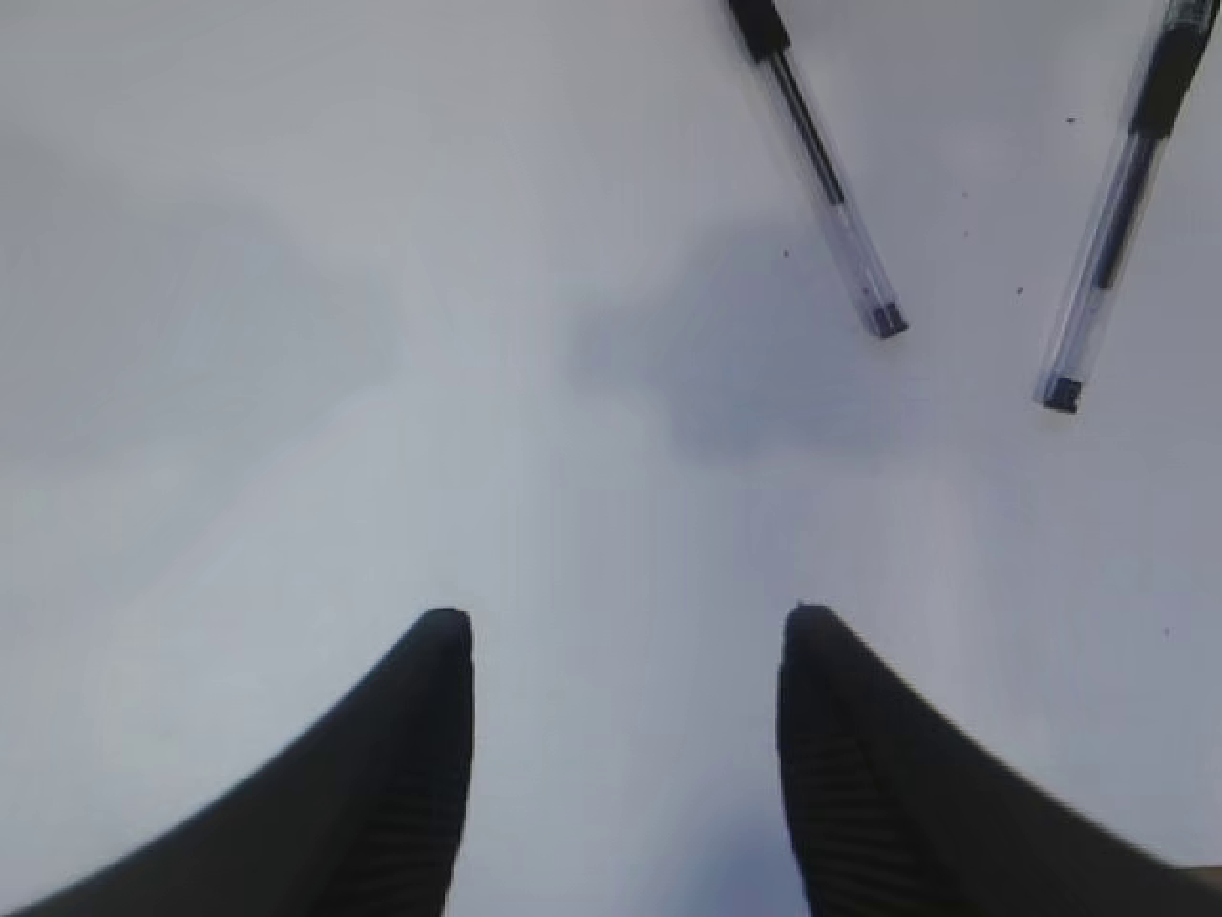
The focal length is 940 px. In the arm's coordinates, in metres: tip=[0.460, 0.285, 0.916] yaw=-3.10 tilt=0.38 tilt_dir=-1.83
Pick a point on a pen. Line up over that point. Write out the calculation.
Pen: pixel (875, 306)
Spot straight below the gripper: (560, 540)
Gap right in the picture ≈ 0.089 m
Gap up in the picture ≈ 0.066 m
Picture right, in the arm's axes = (cos(yaw), sin(yaw)) = (cos(-3.10), sin(-3.10)) = (-0.999, -0.042)
Picture up, in the arm's axes = (-sin(yaw), cos(yaw)) = (0.042, -0.999)
Move = gap right × picture right + gap up × picture up = 0.089 × (-0.999, -0.042) + 0.066 × (0.042, -0.999) = (-0.086, -0.070) m
New position = tip + move = (0.460, 0.285) + (-0.086, -0.070) = (0.374, 0.215) m
Distance to move = √((-0.086)² + (-0.070)²) = 0.111 m
Lined up before the move (within 0.02 m)? 0.111 ≥ 0.02, so no
